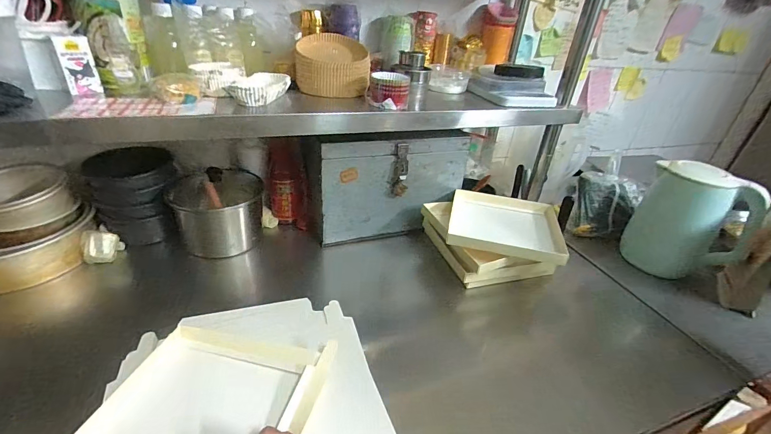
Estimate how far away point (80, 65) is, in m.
0.591
